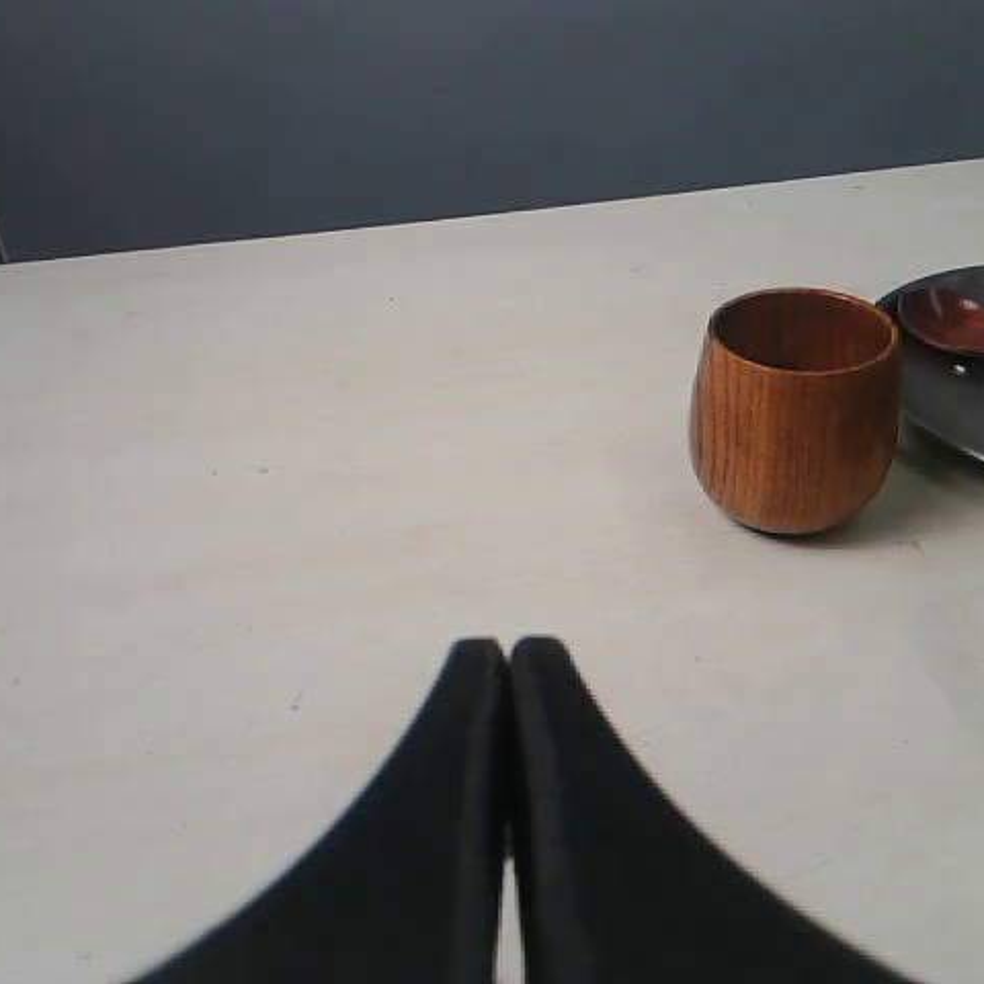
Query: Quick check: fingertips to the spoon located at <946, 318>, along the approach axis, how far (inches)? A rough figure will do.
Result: 15
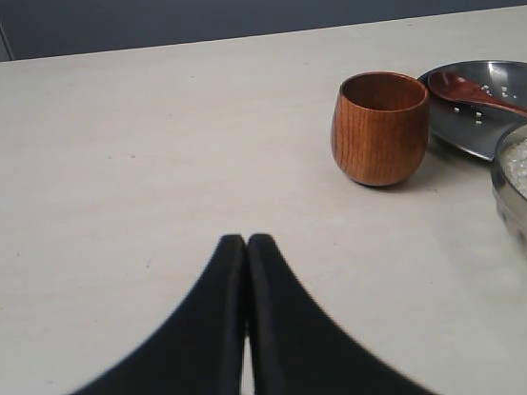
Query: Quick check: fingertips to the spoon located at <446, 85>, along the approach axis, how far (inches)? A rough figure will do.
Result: 15
